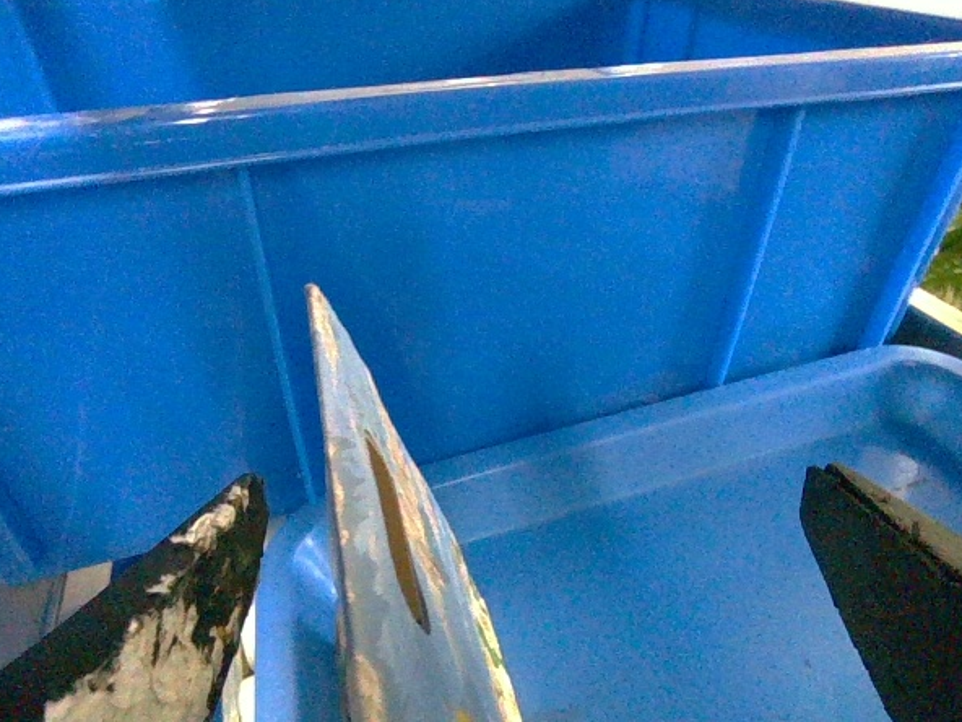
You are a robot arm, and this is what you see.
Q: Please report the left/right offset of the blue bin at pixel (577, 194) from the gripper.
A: It comes to 2.4 cm right.
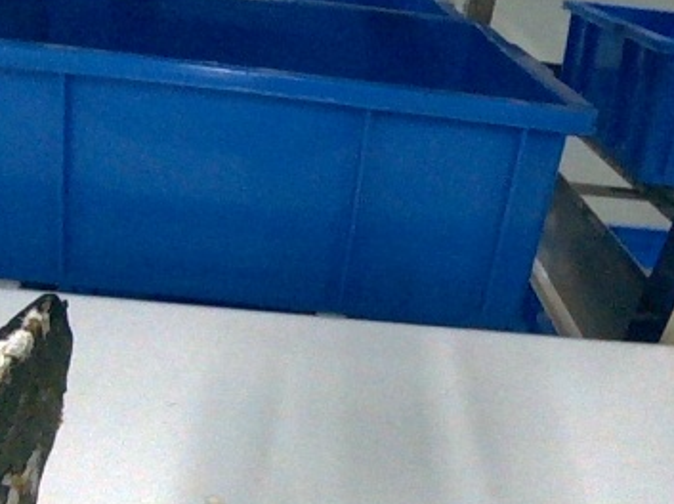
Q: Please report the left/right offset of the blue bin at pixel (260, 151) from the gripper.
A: It comes to 4.9 cm left.
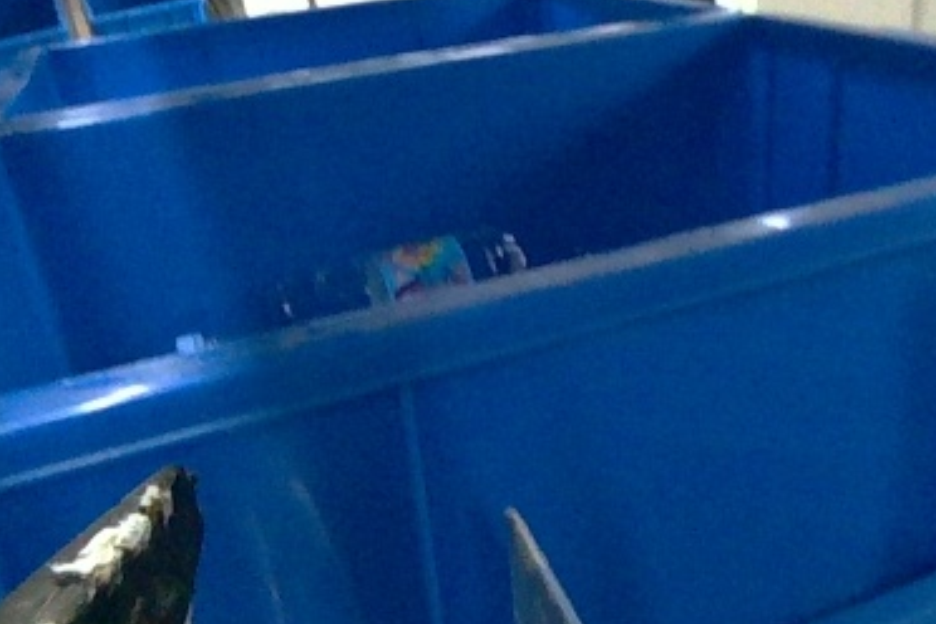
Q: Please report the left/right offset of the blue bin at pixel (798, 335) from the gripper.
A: It comes to 7.1 cm right.
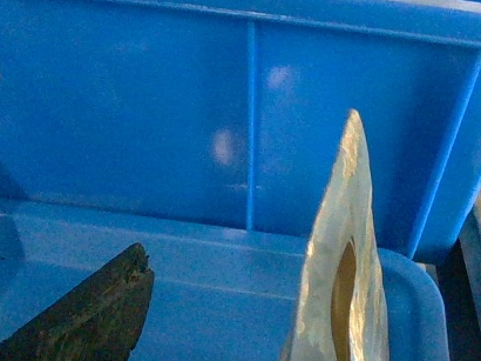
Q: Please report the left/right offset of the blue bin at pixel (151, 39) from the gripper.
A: It comes to 7.7 cm left.
